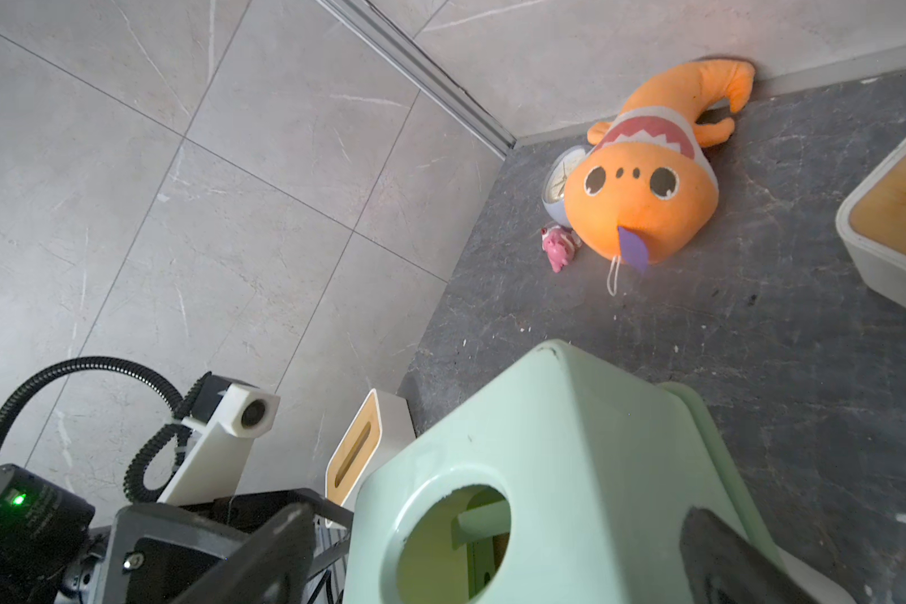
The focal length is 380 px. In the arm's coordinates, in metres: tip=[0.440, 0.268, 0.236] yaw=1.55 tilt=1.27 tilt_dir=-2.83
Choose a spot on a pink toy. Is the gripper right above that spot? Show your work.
Pink toy: at (562, 242)
Where the gripper would land: (548, 533)
Error right in the picture ≈ -0.100 m, after correcting for the viewing angle (in raw pixels, the point is right of the landing spot)
Error up in the picture ≈ 0.310 m
Picture right, in the arm's axes = (cos(yaw), sin(yaw)) = (cos(1.55), sin(1.55)) = (0.021, 1.000)
Picture up, in the arm's axes = (-sin(yaw), cos(yaw)) = (-1.000, 0.021)
Move = error right × picture right + error up × picture up = -0.100 × (0.021, 1.000) + 0.310 × (-1.000, 0.021) = (-0.312, -0.093) m
Target = tip + move = (0.440, 0.268) + (-0.312, -0.093) = (0.128, 0.175) m
Distance to move = √((-0.312)² + (-0.093)²) = 0.326 m
Lined up (within 0.02 m)? 0.326 ≥ 0.02, so no
